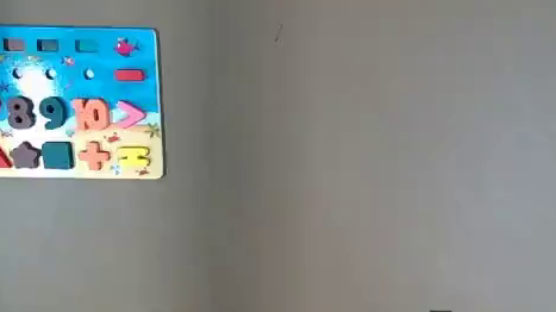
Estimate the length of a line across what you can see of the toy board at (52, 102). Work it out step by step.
True size: about 17.8 cm
Edges: (52, 26), (52, 176)
Apparent size = 176 - 26 = 150 px
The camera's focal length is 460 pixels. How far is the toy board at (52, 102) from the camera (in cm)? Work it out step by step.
Depth = focal length * true size / apparent size = 460 * 17.8 / 150 = 54.6 cm
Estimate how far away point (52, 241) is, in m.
0.578
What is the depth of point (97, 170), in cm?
55.7
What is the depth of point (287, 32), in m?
0.530
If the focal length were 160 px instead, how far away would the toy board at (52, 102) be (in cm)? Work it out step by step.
Depth = focal length * true size / apparent size = 160 * 17.8 / 150 = 19.0 cm
